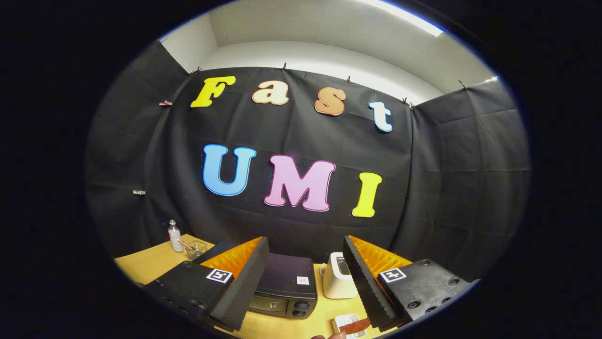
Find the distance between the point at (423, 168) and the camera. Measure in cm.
Approximately 88.9 centimeters
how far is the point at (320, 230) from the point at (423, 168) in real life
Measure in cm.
Approximately 88.6 centimeters
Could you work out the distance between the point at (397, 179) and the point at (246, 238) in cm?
Approximately 105.6 centimeters
